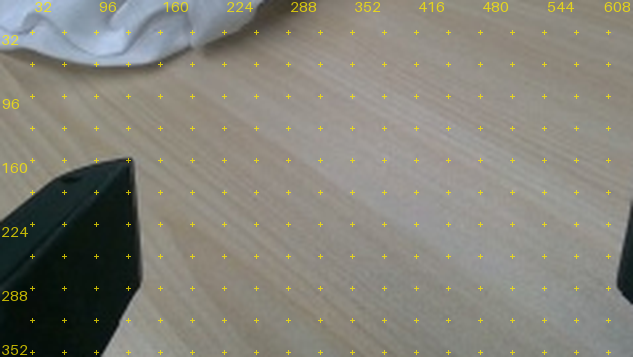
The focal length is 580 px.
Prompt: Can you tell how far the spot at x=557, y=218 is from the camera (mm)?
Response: I'd say 149 mm.

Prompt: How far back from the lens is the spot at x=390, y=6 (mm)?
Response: The spot at x=390, y=6 sits about 212 mm away.

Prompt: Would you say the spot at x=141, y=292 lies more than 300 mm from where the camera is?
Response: no

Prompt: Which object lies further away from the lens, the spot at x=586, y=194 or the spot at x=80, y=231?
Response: The spot at x=586, y=194 is more distant.

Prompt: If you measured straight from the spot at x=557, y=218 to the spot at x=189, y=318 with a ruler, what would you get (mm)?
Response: 98 mm

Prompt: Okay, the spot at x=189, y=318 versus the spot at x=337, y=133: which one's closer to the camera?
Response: That would be the spot at x=189, y=318.

